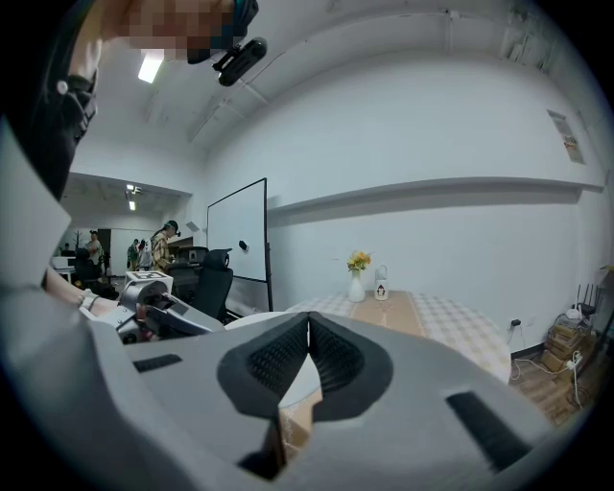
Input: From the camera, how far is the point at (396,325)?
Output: Approximately 50.0 centimetres
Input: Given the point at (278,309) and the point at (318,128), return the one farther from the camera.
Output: The point at (278,309)
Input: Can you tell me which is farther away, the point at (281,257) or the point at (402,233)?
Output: The point at (281,257)
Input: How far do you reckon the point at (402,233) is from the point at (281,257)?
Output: Approximately 111.1 centimetres
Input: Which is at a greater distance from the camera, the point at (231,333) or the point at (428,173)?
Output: The point at (428,173)
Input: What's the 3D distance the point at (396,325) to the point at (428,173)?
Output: Approximately 90.6 centimetres
